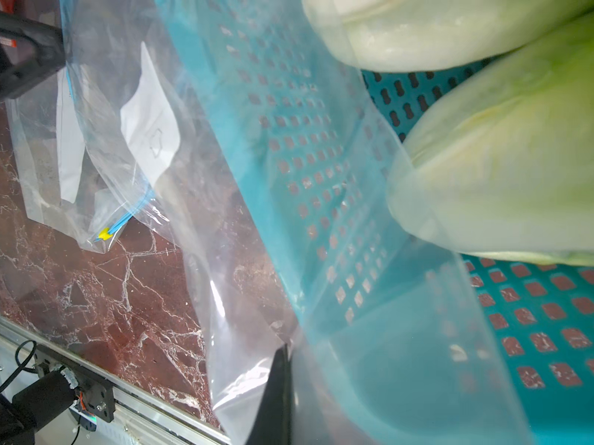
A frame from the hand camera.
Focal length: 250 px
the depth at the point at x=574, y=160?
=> Looks like 3.3 inches.
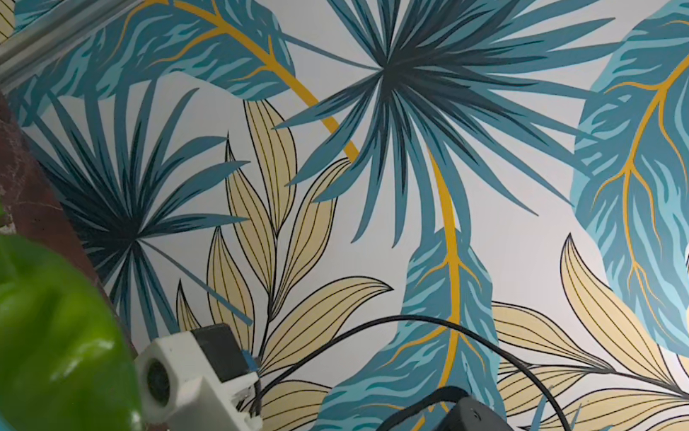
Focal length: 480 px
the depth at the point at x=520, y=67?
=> Looks like 24.3 inches.
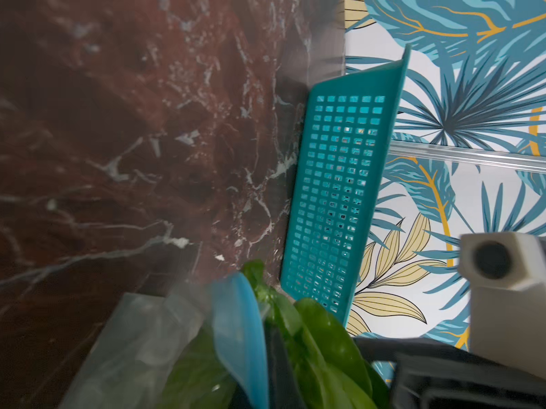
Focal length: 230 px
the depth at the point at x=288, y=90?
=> Looks like 9.4 inches.
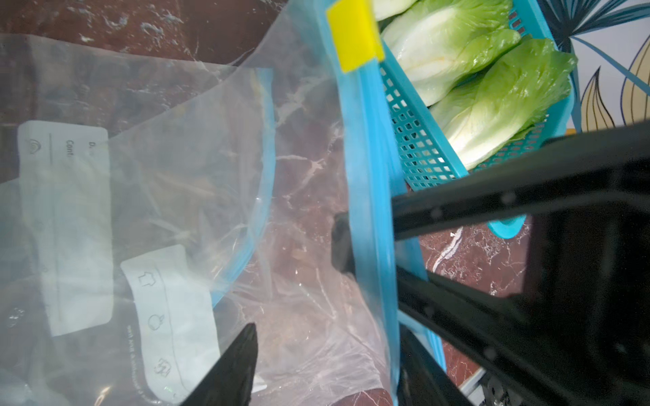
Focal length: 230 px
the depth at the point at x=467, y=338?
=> Looks like 2.4 inches.
